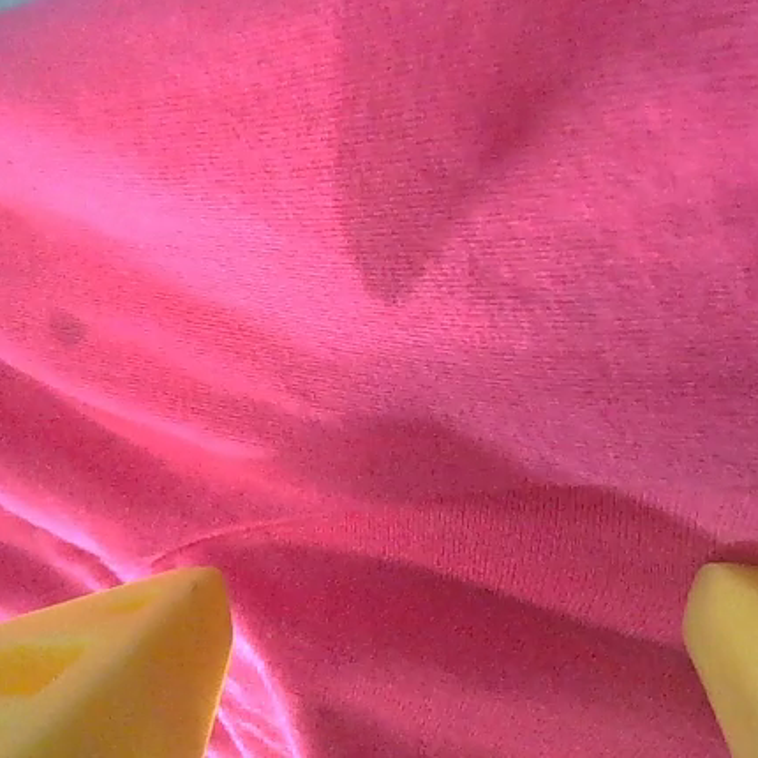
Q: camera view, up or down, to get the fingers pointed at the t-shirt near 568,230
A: Up.
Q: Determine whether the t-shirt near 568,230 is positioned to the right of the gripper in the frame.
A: Yes.
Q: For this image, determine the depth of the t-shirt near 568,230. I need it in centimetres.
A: About 7.3 cm.
